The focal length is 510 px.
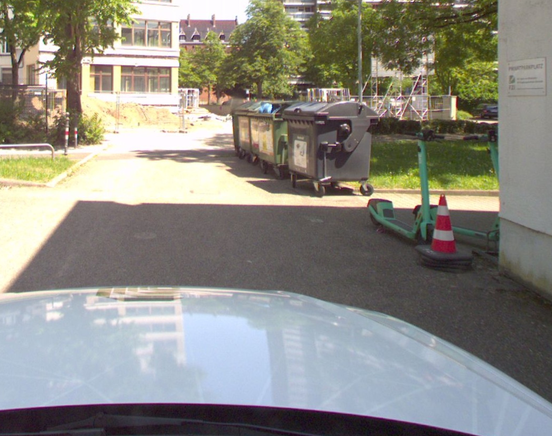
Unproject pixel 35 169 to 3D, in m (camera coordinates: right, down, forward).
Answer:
(-4.71, -0.78, 9.46)

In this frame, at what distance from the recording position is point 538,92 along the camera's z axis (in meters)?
4.47

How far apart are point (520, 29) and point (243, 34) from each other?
53252mm

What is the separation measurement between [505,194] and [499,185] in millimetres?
82

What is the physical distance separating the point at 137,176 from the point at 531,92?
721 centimetres

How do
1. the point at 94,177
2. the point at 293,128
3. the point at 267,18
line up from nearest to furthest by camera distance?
the point at 293,128 → the point at 94,177 → the point at 267,18

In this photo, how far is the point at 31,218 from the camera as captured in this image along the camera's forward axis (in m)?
6.31

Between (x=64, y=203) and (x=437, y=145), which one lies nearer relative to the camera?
(x=437, y=145)

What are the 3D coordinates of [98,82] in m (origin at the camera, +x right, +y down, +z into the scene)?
(-16.65, -12.16, 45.62)

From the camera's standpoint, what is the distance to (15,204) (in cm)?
695

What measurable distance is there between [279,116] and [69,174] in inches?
166

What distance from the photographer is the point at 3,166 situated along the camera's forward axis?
961 cm

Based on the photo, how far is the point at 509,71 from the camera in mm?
4702

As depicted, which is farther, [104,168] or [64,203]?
[104,168]

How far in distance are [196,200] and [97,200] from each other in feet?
5.02

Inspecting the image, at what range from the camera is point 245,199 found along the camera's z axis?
27.1 ft

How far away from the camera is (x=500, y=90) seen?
16.0 ft

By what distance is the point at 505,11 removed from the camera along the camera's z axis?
4684 millimetres

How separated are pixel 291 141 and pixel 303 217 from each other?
2.14 meters

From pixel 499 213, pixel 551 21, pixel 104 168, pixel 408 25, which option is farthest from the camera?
pixel 408 25

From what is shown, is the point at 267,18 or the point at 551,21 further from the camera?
the point at 267,18

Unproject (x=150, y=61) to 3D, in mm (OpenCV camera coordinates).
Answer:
(-10907, -13381, 43563)

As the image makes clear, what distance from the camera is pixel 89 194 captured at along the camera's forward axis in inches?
310
